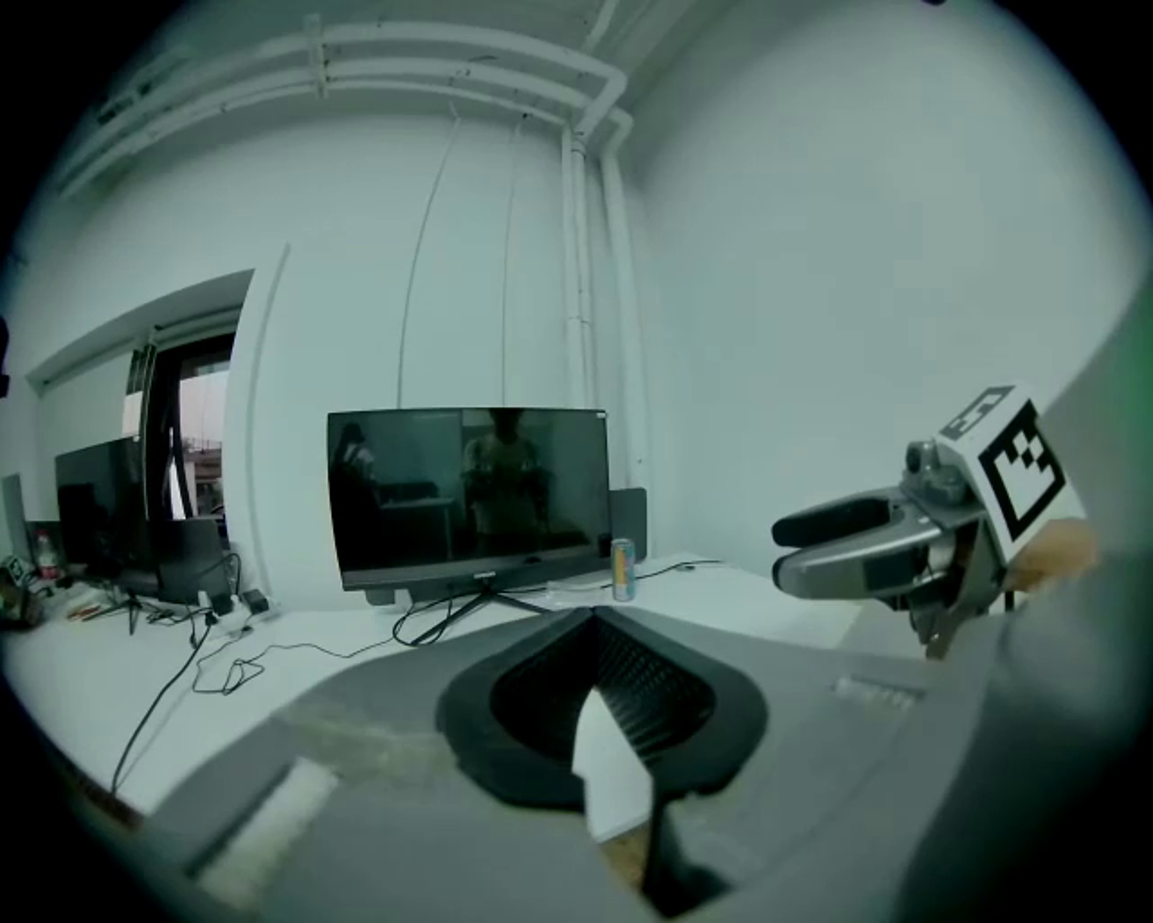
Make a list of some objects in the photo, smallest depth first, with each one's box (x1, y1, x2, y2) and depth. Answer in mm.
- black computer monitor: [328, 407, 611, 600], 497 mm
- blue beverage can: [611, 539, 636, 602], 595 mm
- black speaker: [611, 489, 649, 562], 790 mm

